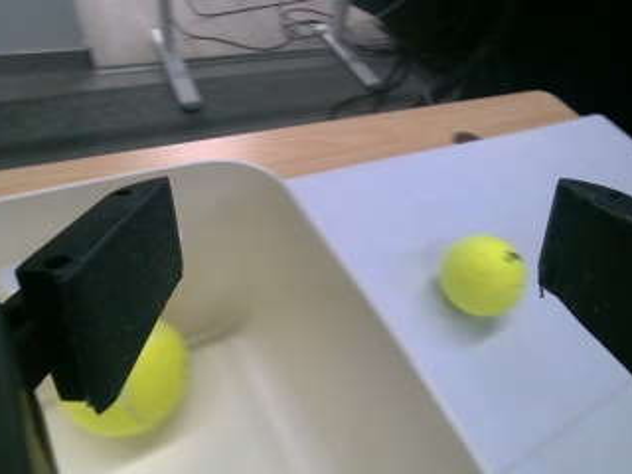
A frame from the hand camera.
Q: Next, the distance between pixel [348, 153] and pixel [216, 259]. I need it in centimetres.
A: roughly 28.4 centimeters
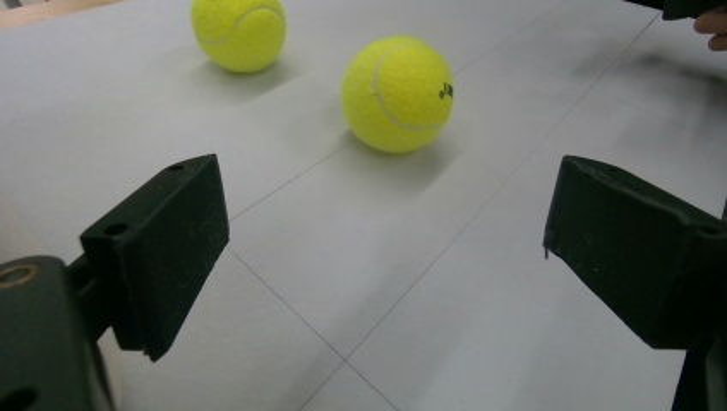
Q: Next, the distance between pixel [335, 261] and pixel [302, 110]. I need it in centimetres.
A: roughly 12.6 centimeters
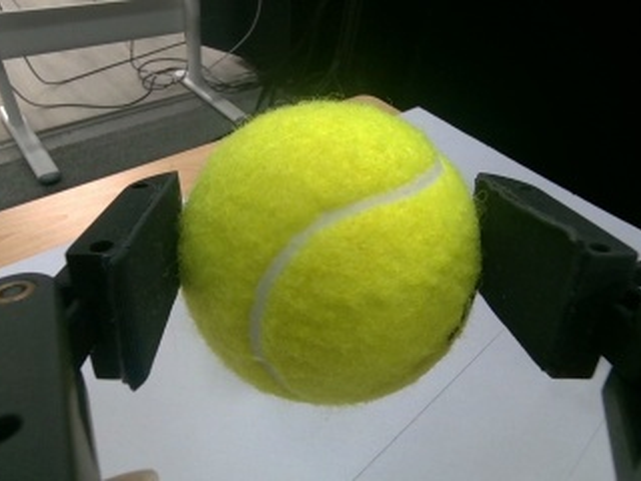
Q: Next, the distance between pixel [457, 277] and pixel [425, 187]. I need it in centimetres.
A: roughly 1.9 centimeters
